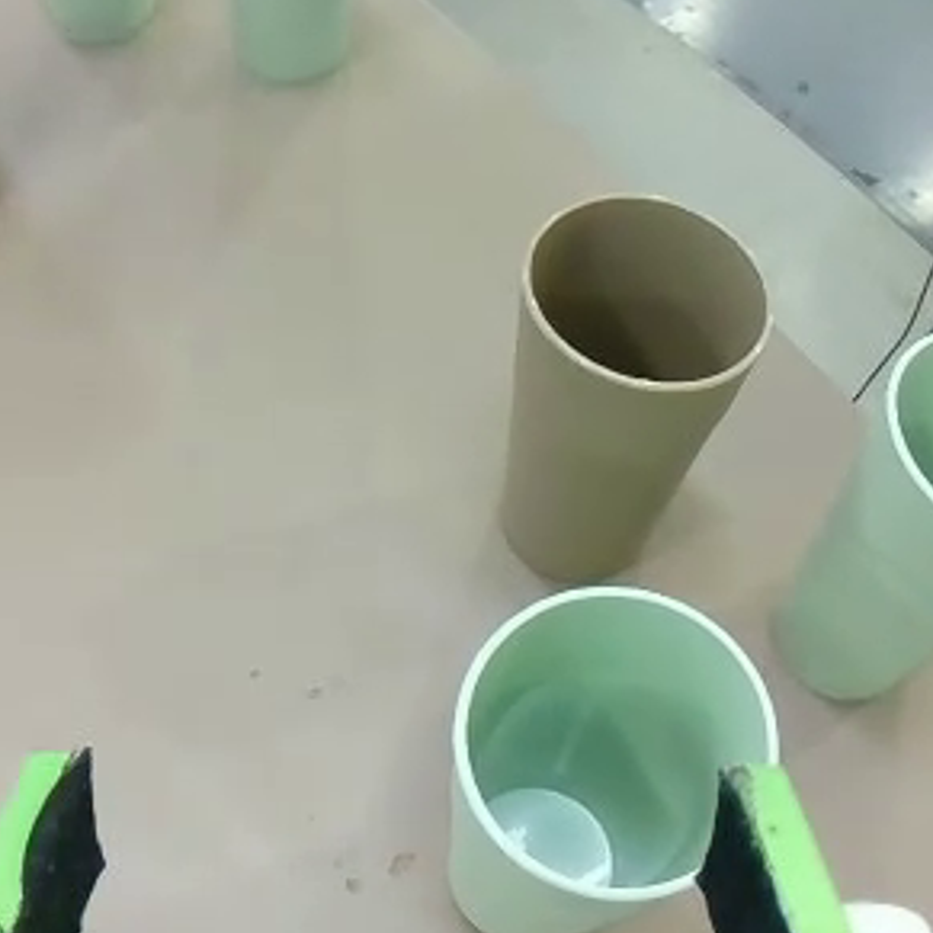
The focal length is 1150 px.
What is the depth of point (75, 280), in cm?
59.0
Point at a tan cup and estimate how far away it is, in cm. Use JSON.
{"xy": [642, 302], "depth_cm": 43.1}
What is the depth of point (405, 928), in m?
0.412
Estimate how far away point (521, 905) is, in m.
0.320
